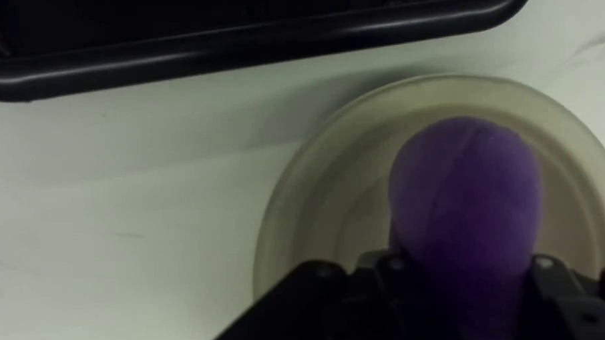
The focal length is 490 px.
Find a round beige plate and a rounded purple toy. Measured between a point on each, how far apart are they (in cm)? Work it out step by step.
Round beige plate: pixel (334, 208), depth ≈ 20.0 cm
Rounded purple toy: pixel (465, 188), depth ≈ 12.5 cm
Offset in the image plane ≈ 3.7 cm
Depth offset = 20.0 - 12.5 = 7.5 cm
Straight-line distance = √(offset in the image plane² + depth offset²) = √(3.7² + 7.5²) = 8.4 cm
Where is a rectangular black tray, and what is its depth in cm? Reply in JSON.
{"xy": [257, 45], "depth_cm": 18.1}
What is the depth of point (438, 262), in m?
0.126
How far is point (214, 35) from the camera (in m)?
0.179
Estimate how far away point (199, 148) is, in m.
0.207
